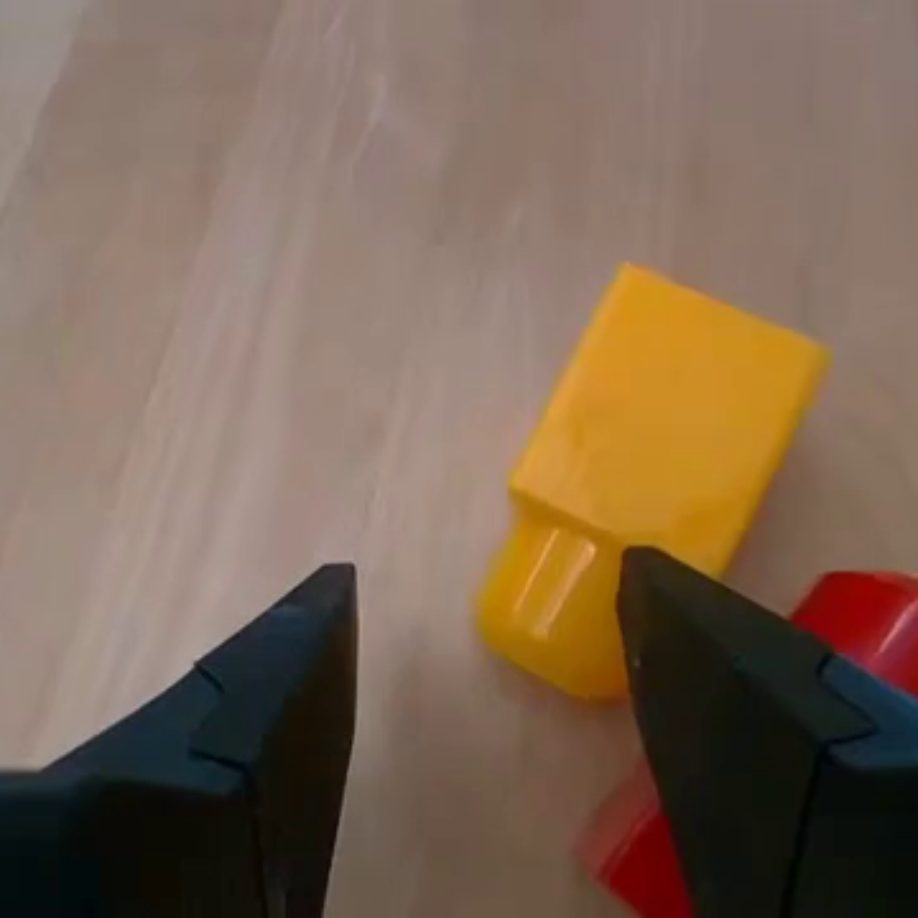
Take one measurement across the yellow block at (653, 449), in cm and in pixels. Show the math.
Actual size ≈ 6.1 cm
Endpoints: (536, 678), (728, 306)
Apparent size = √((728 − 536)² + (678 − 306)²) = 419 px
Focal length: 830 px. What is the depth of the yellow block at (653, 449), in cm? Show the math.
Distance = focal length × actual size ÷ apparent size = 830 × 6.1 ÷ 419 = 12.1 cm
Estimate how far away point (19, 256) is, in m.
0.171
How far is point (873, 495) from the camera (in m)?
0.137
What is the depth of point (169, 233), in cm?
16.9
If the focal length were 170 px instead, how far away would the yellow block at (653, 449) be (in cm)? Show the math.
Distance = focal length × actual size ÷ apparent size = 170 × 6.1 ÷ 419 = 2.5 cm
